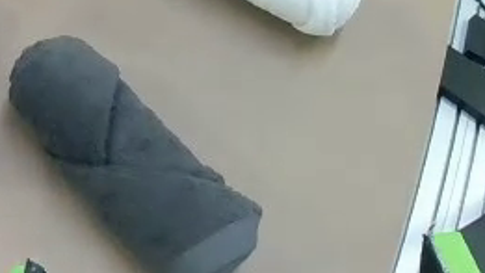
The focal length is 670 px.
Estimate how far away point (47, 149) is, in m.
0.463
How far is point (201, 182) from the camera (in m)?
0.438
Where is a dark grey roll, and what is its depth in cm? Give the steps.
Pixel: (170, 205)
Edges: (20, 55), (233, 268)
Size in pixels = √((233 - 20)² + (268 - 55)²) = 301 px
Physical size ≈ 20.6 cm
Depth = focal length × physical size / size in pixels = 670 × 20.6 / 301 = 45.9 cm
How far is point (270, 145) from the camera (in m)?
0.536
